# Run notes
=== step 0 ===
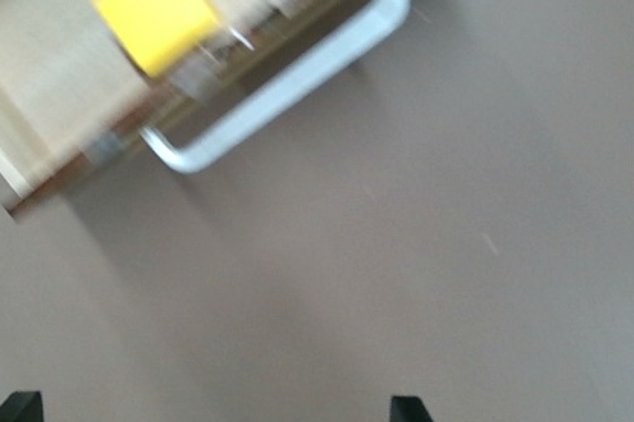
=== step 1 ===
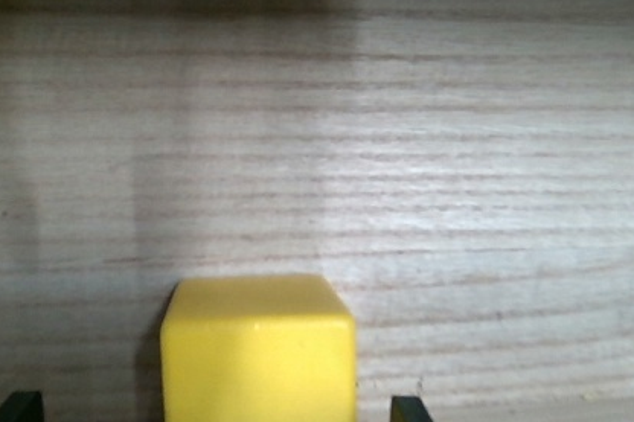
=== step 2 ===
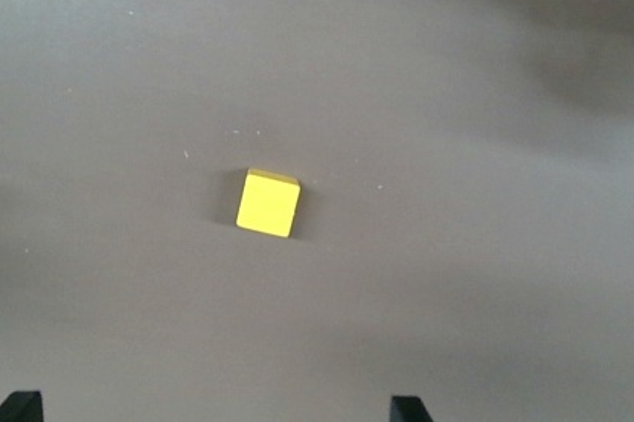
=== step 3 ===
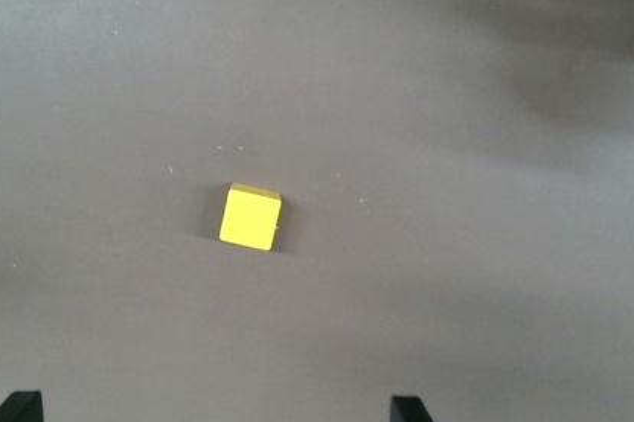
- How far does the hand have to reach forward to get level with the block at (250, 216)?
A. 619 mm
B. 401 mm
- B
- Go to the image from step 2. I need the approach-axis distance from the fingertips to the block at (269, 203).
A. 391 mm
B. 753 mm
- A
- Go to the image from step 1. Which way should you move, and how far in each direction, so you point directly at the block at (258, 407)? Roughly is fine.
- Right 10 mm, up 5 mm
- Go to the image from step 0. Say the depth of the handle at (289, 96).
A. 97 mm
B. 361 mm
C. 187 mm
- B
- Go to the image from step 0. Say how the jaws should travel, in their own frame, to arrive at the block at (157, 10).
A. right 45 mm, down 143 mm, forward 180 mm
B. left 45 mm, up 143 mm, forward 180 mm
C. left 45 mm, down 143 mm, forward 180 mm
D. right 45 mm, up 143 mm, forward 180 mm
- B
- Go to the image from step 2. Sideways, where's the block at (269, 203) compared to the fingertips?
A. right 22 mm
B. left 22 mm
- A
